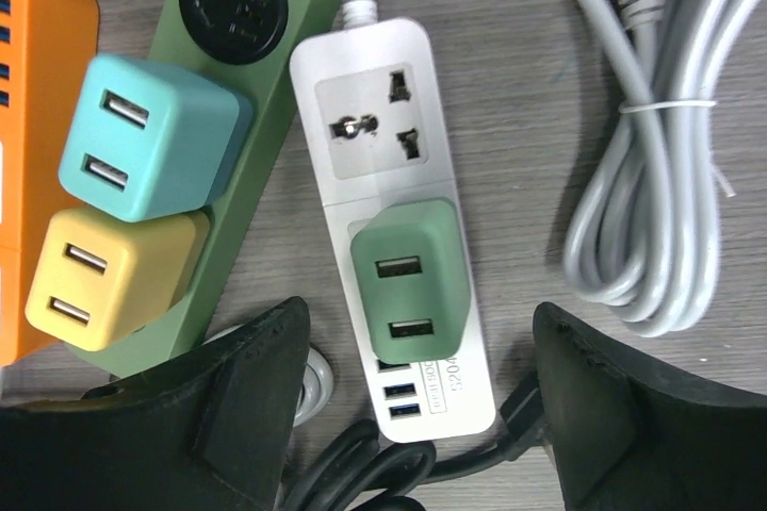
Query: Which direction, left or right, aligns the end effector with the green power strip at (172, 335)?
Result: Should be left.
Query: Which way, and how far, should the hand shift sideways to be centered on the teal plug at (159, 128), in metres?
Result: Should be 0.066 m left.
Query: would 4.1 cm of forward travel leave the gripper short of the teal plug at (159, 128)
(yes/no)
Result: no
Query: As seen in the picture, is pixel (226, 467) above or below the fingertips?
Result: Pixel (226, 467) appears below the fingertips in the picture.
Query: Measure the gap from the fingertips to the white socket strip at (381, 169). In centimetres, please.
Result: 5.2 cm away.
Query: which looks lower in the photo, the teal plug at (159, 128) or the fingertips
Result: The fingertips are lower in the photo.
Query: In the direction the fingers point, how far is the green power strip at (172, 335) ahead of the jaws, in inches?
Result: 0.5 in forward.
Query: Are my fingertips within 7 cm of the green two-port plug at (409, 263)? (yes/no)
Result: yes
